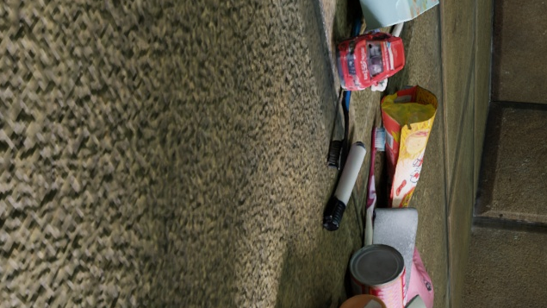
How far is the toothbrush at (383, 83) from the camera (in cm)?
101.6
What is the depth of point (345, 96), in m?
0.803
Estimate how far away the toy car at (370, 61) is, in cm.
79.4
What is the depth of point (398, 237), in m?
1.041
